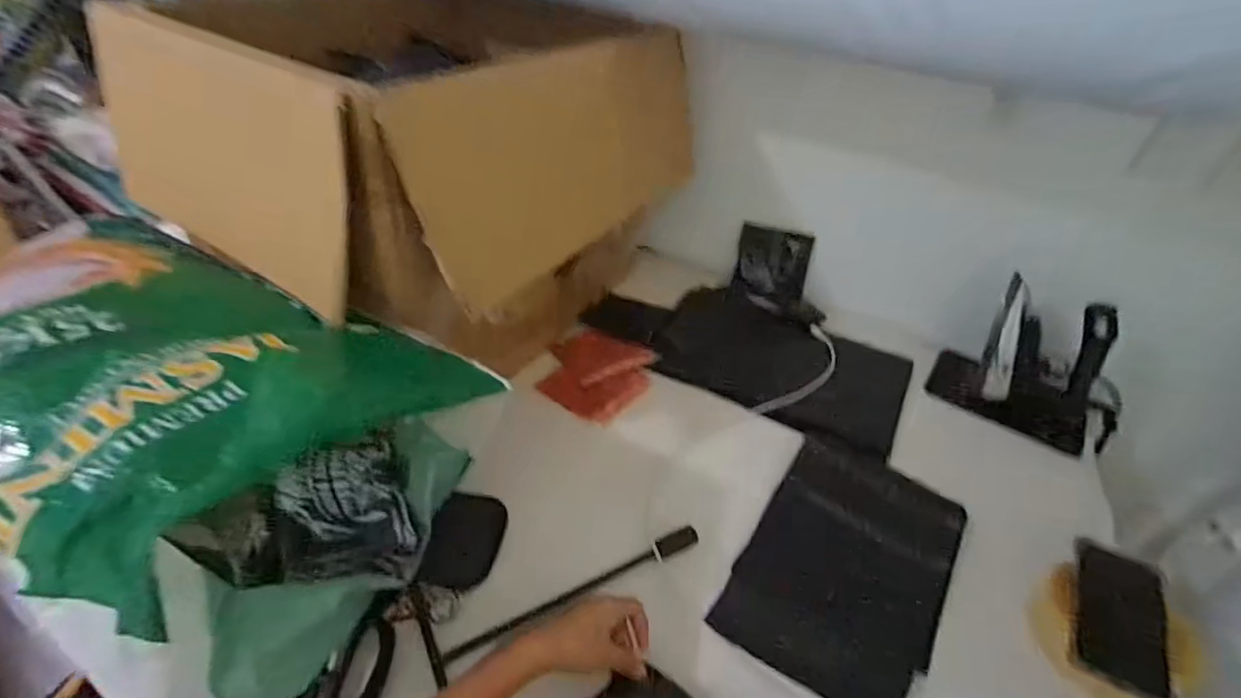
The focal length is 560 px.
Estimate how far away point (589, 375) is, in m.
0.82
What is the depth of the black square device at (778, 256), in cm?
101.0
